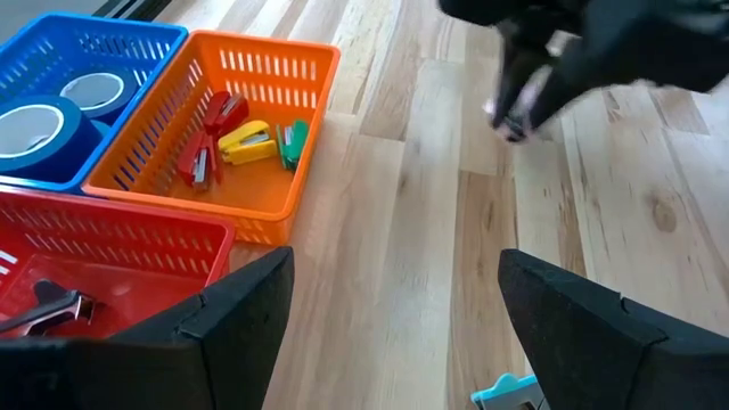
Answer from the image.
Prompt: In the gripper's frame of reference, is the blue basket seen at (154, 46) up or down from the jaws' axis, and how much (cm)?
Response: Up by 7.7 centimetres.

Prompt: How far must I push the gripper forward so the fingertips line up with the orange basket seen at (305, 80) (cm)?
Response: 20.5 centimetres.

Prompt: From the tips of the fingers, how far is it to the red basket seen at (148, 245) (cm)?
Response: 16.1 centimetres.

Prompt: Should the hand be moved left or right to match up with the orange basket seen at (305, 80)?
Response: Left.

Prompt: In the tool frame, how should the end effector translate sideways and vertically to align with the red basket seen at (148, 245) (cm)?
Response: Left by 13.2 centimetres, then down by 3.3 centimetres.

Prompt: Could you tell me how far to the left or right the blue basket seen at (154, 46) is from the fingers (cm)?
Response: Left by 17.3 centimetres.

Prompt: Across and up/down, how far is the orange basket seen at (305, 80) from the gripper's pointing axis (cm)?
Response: Left by 5.9 centimetres, then up by 5.1 centimetres.

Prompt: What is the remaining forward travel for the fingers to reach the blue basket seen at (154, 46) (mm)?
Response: 207 millimetres.

